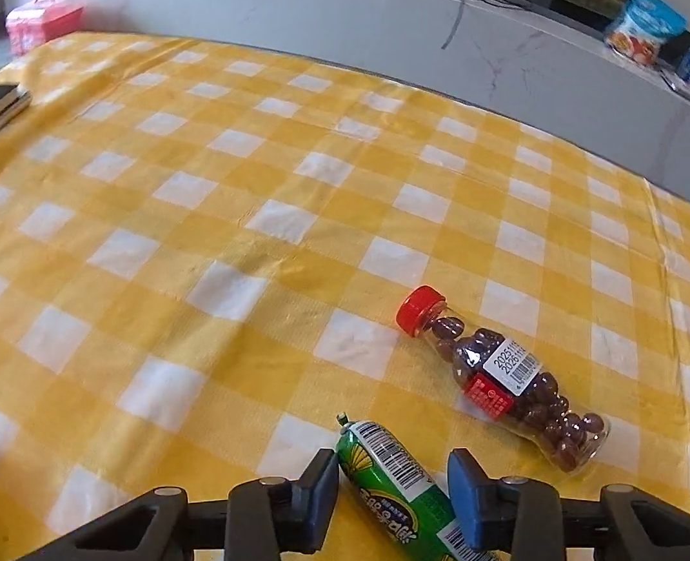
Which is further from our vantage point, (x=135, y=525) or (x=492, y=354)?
(x=492, y=354)

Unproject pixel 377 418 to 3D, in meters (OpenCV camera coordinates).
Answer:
(0.012, 0.053, 0.180)

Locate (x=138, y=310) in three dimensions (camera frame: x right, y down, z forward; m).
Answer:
(-0.092, 0.011, 0.199)

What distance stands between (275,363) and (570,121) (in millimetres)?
1344

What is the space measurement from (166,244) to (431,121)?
0.221 metres

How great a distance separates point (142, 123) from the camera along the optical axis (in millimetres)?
304

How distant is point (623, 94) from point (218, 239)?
1.321 m

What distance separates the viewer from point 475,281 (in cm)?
24.0

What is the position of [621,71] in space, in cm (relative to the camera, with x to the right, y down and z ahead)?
(73.2, -60.8, 108.5)

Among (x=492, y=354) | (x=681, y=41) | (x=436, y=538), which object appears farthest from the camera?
(x=681, y=41)

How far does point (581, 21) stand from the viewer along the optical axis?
48.81 inches

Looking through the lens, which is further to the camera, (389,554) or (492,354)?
(492,354)

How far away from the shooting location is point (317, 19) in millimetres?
1285

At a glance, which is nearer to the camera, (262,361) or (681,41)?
(262,361)

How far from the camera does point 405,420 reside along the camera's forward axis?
0.593 feet

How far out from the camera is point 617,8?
45.64 inches

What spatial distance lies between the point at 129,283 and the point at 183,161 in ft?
0.326

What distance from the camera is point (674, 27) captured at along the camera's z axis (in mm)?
1070

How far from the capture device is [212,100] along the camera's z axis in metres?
0.333

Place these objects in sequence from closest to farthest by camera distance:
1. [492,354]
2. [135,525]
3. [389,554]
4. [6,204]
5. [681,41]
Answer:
[135,525] → [389,554] → [492,354] → [6,204] → [681,41]

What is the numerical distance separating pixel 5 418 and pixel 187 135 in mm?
206

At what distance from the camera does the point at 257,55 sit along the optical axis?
0.401 metres

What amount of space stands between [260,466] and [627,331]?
0.204m
